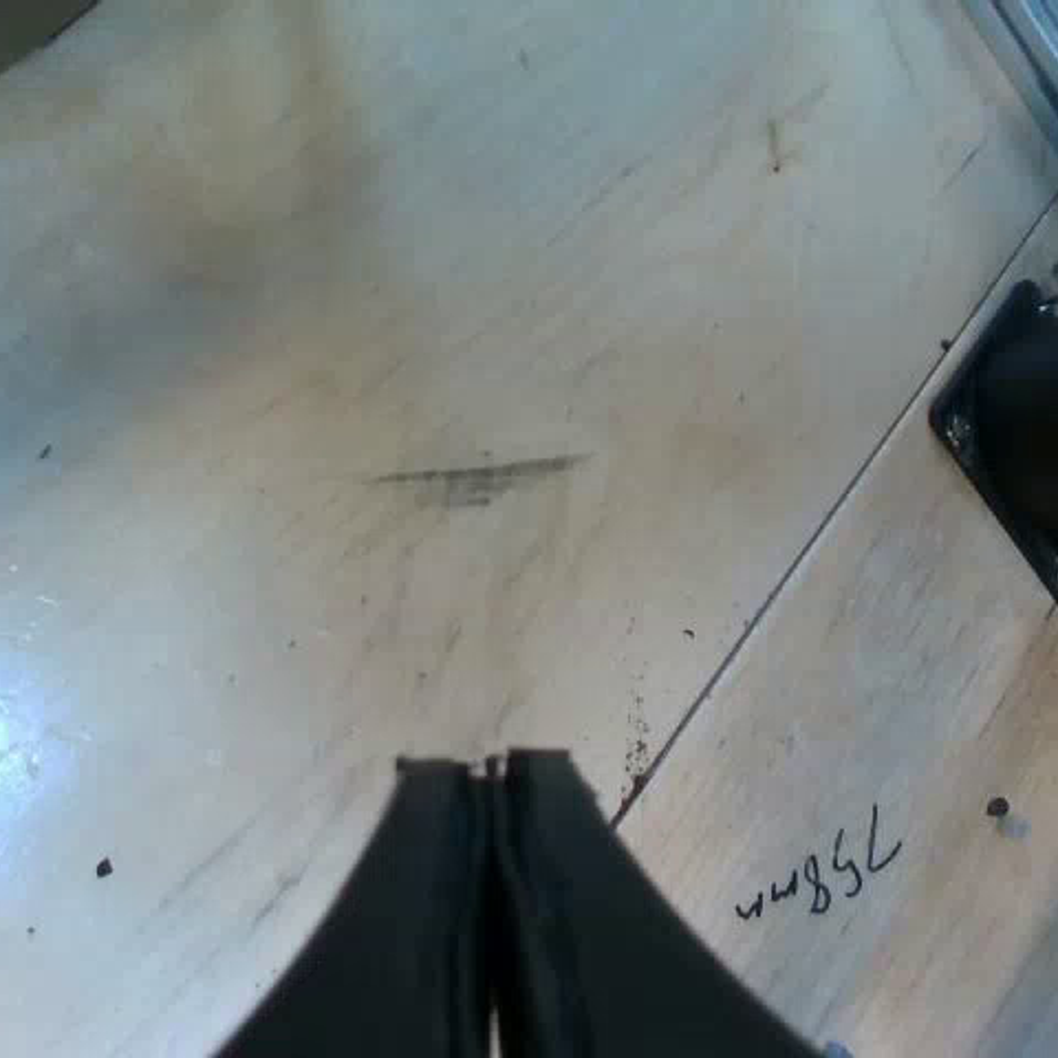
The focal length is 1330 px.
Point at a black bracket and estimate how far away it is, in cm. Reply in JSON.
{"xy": [1050, 433], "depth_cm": 43.0}
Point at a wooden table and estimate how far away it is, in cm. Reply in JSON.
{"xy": [278, 331], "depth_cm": 33.5}
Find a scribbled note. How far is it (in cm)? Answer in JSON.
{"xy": [821, 873], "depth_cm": 40.5}
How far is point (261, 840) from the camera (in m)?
0.317
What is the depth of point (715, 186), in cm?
41.6
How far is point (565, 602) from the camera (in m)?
0.370
